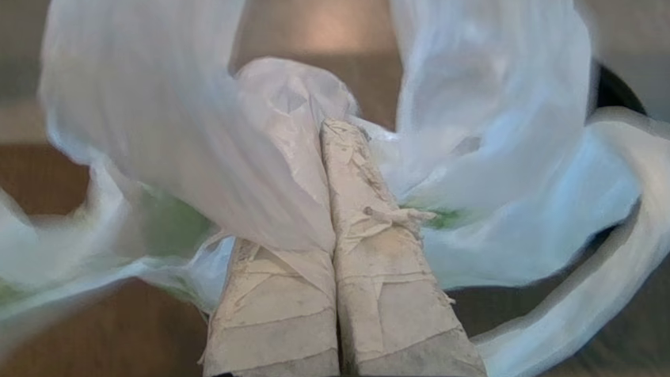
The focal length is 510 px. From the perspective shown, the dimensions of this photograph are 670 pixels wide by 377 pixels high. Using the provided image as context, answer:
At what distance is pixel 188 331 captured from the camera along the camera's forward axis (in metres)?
0.709

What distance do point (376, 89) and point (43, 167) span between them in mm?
538

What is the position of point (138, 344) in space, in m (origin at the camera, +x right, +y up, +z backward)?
(-0.274, -0.218, -0.694)

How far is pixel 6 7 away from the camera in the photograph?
2.579ft

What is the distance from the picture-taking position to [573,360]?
80.0 centimetres

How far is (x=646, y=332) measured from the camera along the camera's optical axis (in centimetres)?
84.0

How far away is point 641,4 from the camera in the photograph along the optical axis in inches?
38.41

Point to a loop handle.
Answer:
(618, 273)

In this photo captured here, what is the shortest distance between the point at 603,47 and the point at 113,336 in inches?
36.37

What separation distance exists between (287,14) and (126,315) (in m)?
0.545

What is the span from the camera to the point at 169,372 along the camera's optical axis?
0.692 meters

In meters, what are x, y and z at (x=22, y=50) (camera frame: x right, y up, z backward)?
(-0.512, 0.226, -0.771)

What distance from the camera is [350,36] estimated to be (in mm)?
864

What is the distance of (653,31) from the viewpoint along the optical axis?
38.00 inches
